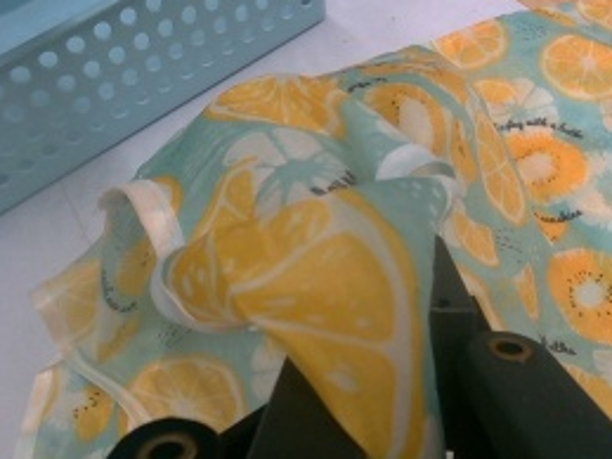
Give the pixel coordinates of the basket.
<76, 86>
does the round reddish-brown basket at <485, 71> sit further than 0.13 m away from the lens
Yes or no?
This photo doesn't show any round reddish-brown basket.
